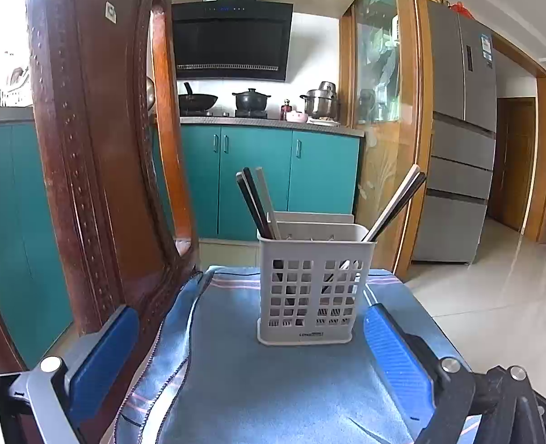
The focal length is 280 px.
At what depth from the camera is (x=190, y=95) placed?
1571mm

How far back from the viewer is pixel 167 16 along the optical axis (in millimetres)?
350

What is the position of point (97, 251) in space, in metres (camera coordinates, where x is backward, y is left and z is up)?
(-0.188, 0.138, -0.023)

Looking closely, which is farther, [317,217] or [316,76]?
[316,76]

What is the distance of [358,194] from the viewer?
168.4cm

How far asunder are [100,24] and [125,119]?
11.1 centimetres

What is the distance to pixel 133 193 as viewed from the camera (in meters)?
0.266

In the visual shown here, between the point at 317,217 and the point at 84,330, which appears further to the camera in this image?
the point at 317,217

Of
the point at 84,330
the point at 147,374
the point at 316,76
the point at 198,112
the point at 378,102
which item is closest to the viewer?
the point at 84,330

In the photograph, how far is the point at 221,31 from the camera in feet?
5.201

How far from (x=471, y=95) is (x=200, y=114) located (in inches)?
72.45

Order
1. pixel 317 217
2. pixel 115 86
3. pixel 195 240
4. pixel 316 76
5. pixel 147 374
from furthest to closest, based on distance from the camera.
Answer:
pixel 316 76 > pixel 195 240 > pixel 317 217 > pixel 147 374 > pixel 115 86

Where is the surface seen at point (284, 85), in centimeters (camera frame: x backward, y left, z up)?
(-193.5, -10.1, 103.4)

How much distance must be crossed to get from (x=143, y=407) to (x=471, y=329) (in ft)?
4.605

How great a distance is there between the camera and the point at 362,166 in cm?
165.8

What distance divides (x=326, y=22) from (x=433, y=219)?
171.5 centimetres

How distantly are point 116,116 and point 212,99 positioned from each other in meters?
1.649

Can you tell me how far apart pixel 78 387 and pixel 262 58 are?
2.106m

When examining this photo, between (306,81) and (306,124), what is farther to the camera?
(306,81)

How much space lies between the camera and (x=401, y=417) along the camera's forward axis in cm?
22.5

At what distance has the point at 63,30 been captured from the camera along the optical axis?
13.0 centimetres

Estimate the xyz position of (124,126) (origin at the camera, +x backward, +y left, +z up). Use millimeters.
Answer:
(-249, 153, 102)

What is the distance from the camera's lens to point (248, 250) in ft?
5.622
